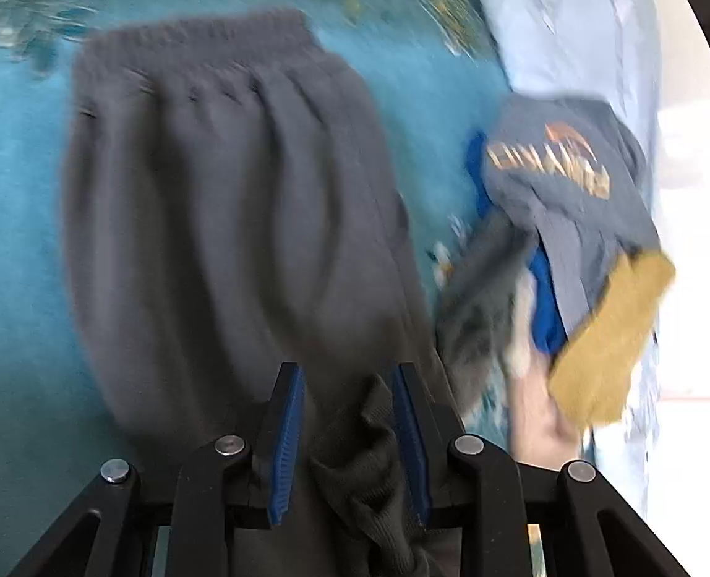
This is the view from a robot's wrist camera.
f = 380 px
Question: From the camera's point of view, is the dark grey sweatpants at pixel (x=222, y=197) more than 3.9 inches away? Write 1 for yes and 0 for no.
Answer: 1

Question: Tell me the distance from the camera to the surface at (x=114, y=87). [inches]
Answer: 5.5

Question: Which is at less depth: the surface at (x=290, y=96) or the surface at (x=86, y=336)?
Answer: surface at (x=86, y=336)

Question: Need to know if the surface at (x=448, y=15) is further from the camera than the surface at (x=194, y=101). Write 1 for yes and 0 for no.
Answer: 1

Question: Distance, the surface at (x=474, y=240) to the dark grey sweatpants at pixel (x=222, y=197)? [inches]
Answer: 9.0

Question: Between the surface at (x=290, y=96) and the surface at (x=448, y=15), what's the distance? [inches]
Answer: 14.5

